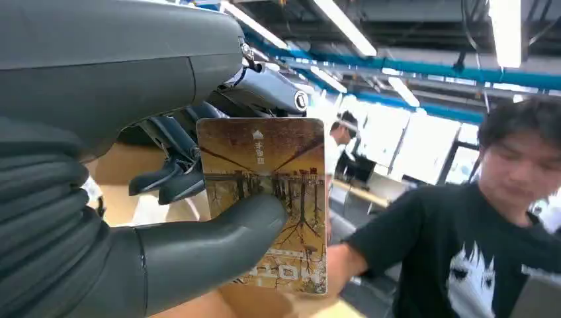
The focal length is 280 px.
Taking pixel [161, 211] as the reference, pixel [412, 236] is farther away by 6.1 inches.
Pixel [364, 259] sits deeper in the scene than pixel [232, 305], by 12.0 inches.
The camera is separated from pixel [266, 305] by 11.1 inches.
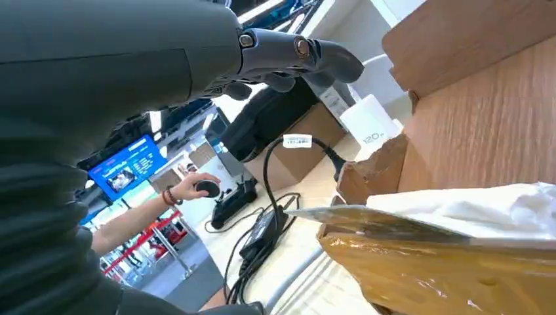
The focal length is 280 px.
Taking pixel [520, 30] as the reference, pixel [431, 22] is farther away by 1.5 inches.
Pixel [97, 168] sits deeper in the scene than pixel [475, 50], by 198.3 inches.
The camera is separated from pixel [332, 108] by 31.1 inches.
